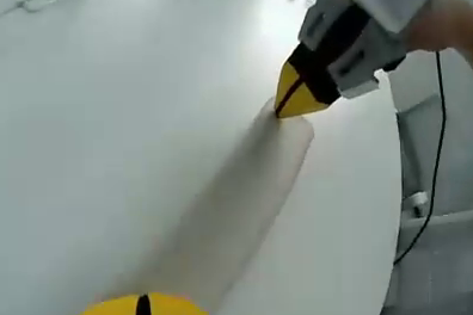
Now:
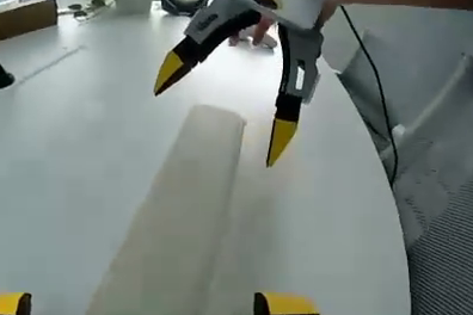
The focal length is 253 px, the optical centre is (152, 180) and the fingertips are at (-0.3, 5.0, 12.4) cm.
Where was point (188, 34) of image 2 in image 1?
[301, 39]
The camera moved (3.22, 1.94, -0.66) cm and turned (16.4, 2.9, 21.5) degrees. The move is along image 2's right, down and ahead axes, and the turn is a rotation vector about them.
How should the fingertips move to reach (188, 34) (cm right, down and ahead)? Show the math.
Same point in image 1: (301, 39)
Lens distortion: too large to triangulate
Depth by eye ≈ 20.6 cm
Right of the camera ≈ 3.4 cm
Down from the camera ≈ -13.7 cm
Offset = (right, down, depth) − fingertips = (3.4, -13.7, 20.6) − (-0.3, 5.0, 12.4) = (3.7, -18.7, 8.2) cm
Between the fingers? no
